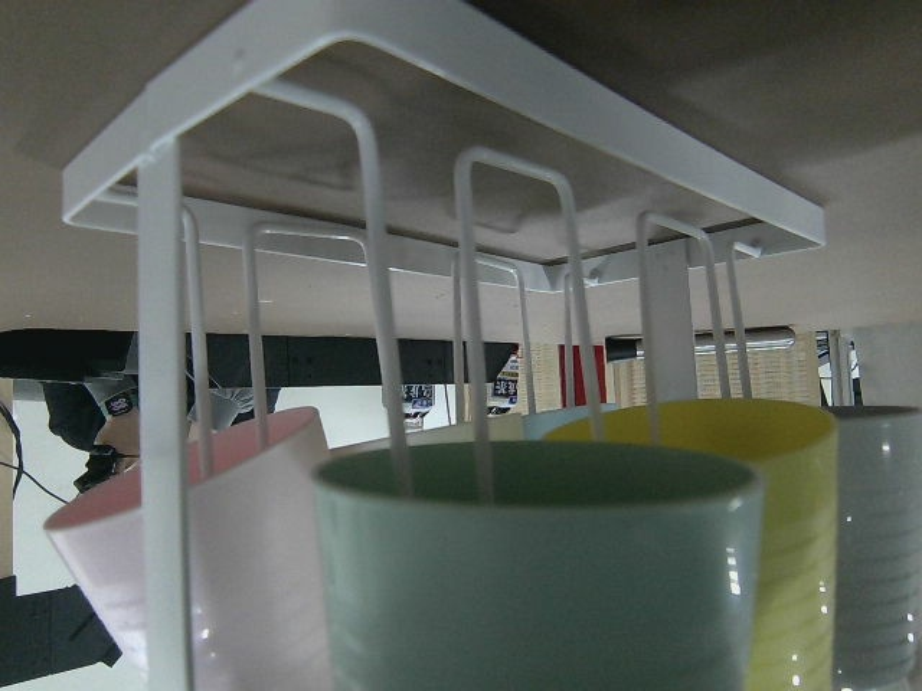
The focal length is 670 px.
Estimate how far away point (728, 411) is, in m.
0.196
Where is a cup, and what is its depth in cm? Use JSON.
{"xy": [602, 575], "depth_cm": 8.1}
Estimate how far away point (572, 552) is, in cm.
8.0
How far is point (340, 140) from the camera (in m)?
0.172
